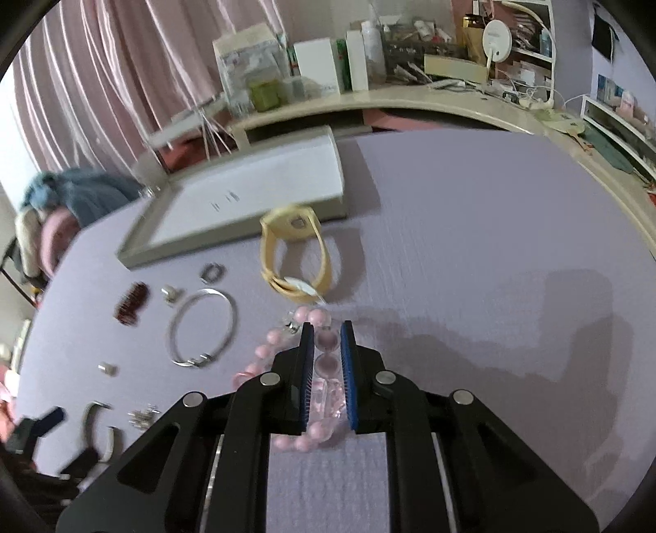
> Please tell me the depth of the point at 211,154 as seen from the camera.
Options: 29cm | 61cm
61cm
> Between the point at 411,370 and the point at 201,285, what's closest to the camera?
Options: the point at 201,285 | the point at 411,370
the point at 411,370
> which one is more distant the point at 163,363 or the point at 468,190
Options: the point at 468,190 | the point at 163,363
the point at 468,190
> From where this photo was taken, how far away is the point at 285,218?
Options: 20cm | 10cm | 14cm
20cm
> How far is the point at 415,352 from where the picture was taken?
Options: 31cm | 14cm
14cm
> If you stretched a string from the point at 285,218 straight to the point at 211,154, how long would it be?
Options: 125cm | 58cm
58cm
